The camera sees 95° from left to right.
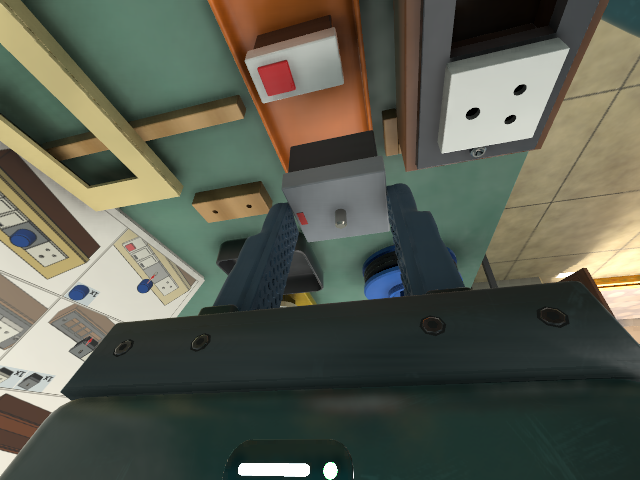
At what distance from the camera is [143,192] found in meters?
0.253

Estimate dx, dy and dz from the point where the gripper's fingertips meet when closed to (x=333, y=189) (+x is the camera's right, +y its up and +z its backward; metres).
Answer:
(-0.004, 0.009, 0.012)

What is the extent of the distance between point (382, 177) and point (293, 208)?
4.7 centimetres

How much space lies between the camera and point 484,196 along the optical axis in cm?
29.1

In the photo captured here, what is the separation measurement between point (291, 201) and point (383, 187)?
45mm

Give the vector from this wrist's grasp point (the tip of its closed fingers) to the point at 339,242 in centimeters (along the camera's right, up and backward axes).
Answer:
(1.4, -1.8, -20.9)

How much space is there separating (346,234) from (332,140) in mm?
52

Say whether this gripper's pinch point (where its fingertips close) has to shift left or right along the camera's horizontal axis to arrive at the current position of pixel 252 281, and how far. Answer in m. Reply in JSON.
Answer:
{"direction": "left", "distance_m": 0.034}

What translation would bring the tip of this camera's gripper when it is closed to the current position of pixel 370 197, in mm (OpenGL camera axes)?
(15, 6, 8)

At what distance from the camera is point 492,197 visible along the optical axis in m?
0.293

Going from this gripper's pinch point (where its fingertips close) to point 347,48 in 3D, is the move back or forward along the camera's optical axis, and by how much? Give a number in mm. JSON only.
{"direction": "forward", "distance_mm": 27}

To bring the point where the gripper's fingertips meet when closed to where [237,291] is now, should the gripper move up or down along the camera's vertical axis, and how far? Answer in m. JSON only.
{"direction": "down", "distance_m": 0.032}

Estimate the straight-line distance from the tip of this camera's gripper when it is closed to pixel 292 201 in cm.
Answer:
2.5

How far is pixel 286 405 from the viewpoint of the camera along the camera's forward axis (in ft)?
0.163

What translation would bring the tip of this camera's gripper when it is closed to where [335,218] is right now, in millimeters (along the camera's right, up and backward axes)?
(-2, -4, 2)

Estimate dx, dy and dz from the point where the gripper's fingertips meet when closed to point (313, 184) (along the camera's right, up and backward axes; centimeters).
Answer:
(-1.3, 1.1, 1.5)

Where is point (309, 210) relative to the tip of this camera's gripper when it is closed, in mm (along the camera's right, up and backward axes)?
(-16, 0, 0)

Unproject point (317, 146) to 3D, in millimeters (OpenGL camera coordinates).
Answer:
(-1, 49, -153)

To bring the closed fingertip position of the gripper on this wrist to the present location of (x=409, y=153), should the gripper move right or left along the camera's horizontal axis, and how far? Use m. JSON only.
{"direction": "right", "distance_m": 0.049}

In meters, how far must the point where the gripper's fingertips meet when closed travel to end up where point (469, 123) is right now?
0.086
